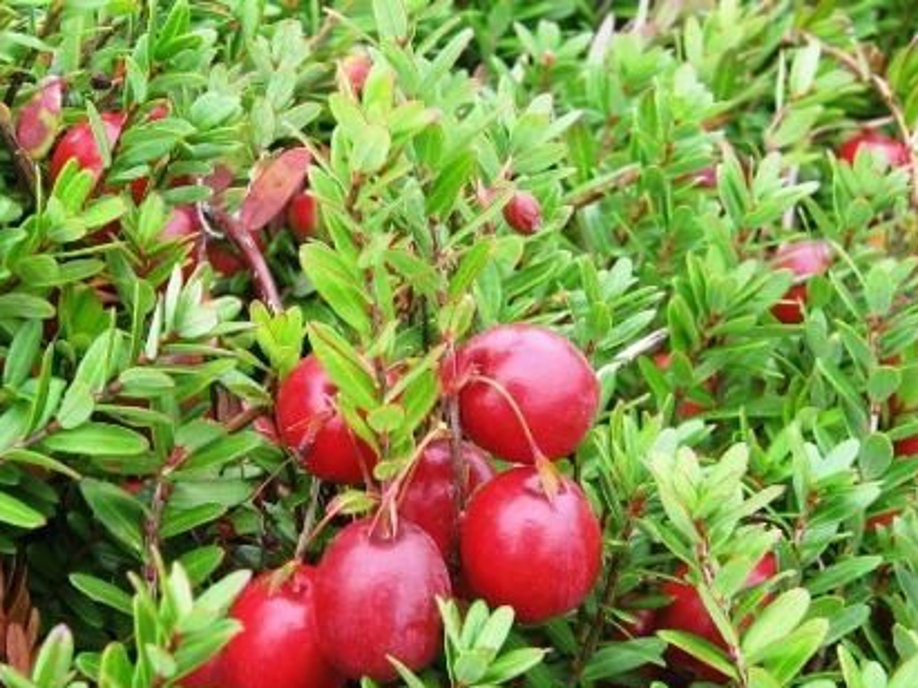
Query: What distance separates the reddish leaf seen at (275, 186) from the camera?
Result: approx. 32.3 centimetres
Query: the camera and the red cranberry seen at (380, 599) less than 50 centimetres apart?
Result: yes
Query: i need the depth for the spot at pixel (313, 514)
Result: approx. 29.5 centimetres
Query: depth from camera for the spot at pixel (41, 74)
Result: approx. 32.2 centimetres
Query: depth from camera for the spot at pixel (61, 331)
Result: approx. 30.3 centimetres
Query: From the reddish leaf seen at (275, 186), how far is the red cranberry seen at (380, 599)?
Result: approx. 7.9 centimetres
